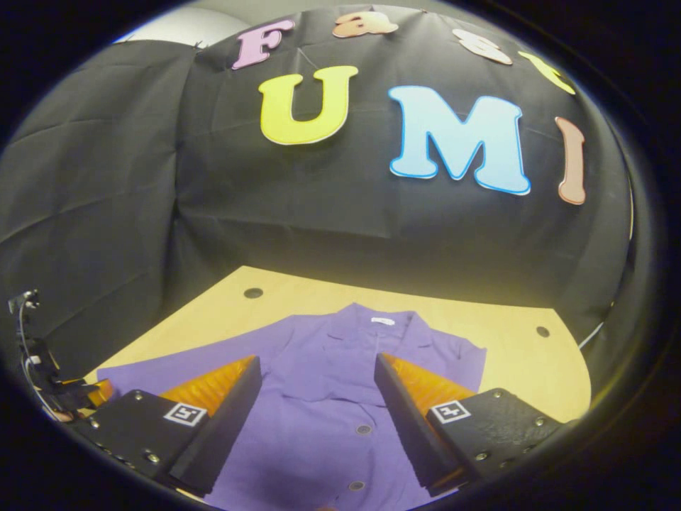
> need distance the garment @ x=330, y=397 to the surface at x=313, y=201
20.7 inches
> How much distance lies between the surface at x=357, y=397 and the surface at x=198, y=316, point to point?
16.1 inches
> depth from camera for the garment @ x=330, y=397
11.6 inches
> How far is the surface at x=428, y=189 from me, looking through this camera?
19.9 inches
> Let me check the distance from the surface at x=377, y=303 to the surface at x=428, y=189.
13.9 inches
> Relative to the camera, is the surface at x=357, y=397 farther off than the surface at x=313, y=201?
No
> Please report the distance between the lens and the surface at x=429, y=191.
19.9 inches
